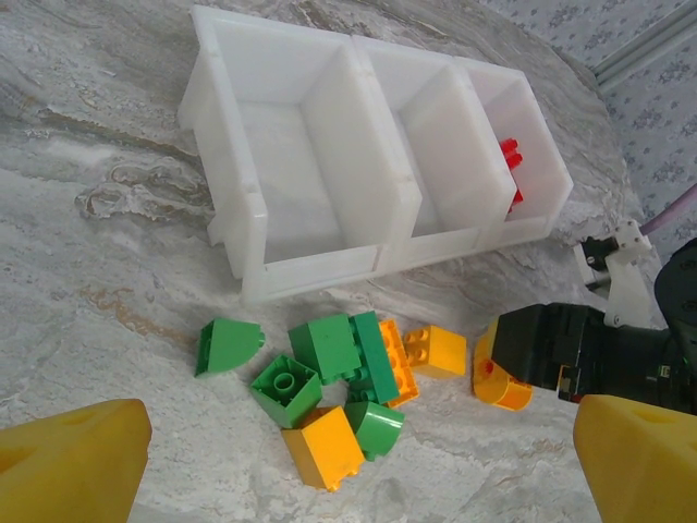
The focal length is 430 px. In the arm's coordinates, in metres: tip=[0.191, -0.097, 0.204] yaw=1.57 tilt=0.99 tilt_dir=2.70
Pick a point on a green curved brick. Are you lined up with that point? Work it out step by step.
Green curved brick: pixel (376, 424)
Going straight down, the gripper lands at: (179, 437)
Offset right in the picture ≈ 0.119 m
Offset up in the picture ≈ 0.010 m
Picture right, in the arm's axes = (cos(yaw), sin(yaw)) = (cos(1.57), sin(1.57)) = (0.001, 1.000)
Picture up, in the arm's axes = (-sin(yaw), cos(yaw)) = (-1.000, 0.001)
Move = offset right · picture right + offset up · picture up = 0.119 · (0.001, 1.000) + 0.010 · (-1.000, 0.001) = (-0.010, 0.119) m
Goal = tip + move = (0.191, -0.097) + (-0.010, 0.119) = (0.181, 0.022) m
Length of the move = √((-0.010)² + 0.119²) = 0.119 m
Lined up (within 0.02 m)? 0.119 ≥ 0.02, so no
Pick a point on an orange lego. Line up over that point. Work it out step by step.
Orange lego: pixel (403, 373)
Going straight down, the gripper lands at: (179, 437)
Offset right in the picture ≈ 0.157 m
Offset up in the picture ≈ 0.049 m
Picture right, in the arm's axes = (cos(yaw), sin(yaw)) = (cos(1.57), sin(1.57)) = (0.001, 1.000)
Picture up, in the arm's axes = (-sin(yaw), cos(yaw)) = (-1.000, 0.001)
Move = offset right · picture right + offset up · picture up = 0.157 · (0.001, 1.000) + 0.049 · (-1.000, 0.001) = (-0.049, 0.157) m
Goal = tip + move = (0.191, -0.097) + (-0.049, 0.157) = (0.142, 0.060) m
Length of the move = √((-0.049)² + 0.157²) = 0.164 m
Lined up before moving (within 0.02 m)? 0.164 ≥ 0.02, so no
